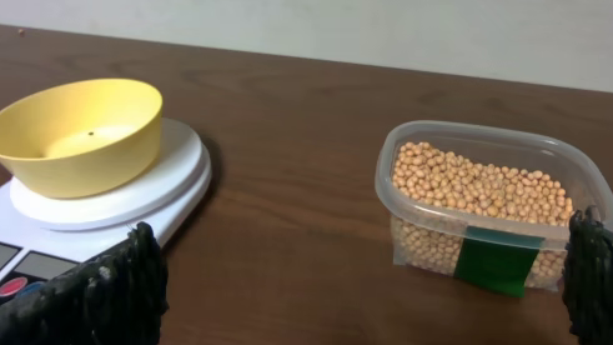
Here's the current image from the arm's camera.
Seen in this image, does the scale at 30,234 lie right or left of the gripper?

Left

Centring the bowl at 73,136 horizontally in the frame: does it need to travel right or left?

Right

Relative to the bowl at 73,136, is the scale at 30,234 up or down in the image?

Down

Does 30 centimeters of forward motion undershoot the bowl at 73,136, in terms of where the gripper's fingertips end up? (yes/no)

No

